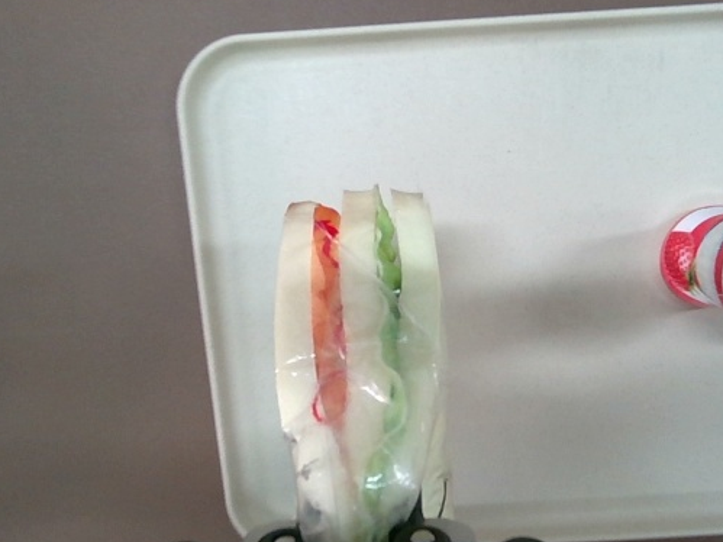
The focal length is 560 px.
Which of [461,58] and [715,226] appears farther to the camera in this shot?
[461,58]

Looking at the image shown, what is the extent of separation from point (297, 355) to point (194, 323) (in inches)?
6.80

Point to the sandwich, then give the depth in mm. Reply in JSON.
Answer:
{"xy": [361, 383], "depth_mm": 134}

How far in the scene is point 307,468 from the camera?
0.127 metres

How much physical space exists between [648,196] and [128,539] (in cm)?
33.4

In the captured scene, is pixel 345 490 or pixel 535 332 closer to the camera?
pixel 345 490

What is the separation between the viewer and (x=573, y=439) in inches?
11.28

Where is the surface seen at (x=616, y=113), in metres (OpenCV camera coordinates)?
(0.123, -0.076, 0.264)

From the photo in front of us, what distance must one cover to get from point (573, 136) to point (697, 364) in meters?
0.134

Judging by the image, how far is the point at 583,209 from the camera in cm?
27.1

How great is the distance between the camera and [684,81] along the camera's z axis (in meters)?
0.259

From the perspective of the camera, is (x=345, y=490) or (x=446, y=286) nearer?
(x=345, y=490)

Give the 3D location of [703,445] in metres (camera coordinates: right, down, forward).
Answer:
(0.182, 0.093, 0.281)

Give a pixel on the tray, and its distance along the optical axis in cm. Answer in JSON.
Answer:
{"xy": [574, 164], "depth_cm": 26.9}

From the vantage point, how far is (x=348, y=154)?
278 millimetres

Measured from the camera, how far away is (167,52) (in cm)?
28.2

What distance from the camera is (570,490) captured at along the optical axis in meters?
0.290

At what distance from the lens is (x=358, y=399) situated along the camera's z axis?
13.2cm

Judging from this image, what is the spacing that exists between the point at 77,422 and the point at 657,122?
337mm
